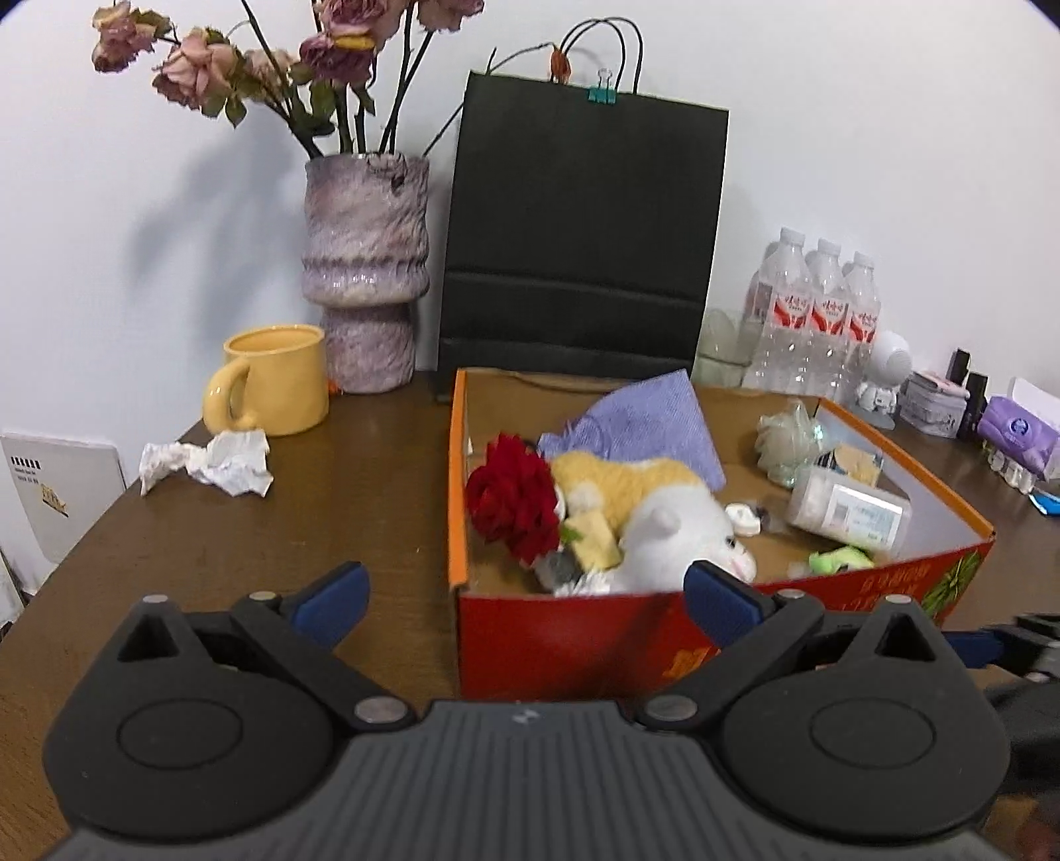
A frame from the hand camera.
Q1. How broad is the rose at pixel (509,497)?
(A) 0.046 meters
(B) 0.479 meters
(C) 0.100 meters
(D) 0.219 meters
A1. (A) 0.046 meters

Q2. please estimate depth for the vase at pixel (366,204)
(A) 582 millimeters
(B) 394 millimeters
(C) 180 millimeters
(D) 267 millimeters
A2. (B) 394 millimeters

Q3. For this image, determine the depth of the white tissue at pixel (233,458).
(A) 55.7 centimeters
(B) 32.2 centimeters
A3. (B) 32.2 centimeters

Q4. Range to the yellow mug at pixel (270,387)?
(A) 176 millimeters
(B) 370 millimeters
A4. (B) 370 millimeters

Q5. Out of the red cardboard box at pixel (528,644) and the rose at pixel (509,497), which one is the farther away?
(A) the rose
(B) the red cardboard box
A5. (A) the rose

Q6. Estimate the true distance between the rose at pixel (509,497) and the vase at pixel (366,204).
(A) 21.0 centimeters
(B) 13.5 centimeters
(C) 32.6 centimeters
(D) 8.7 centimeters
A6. (C) 32.6 centimeters

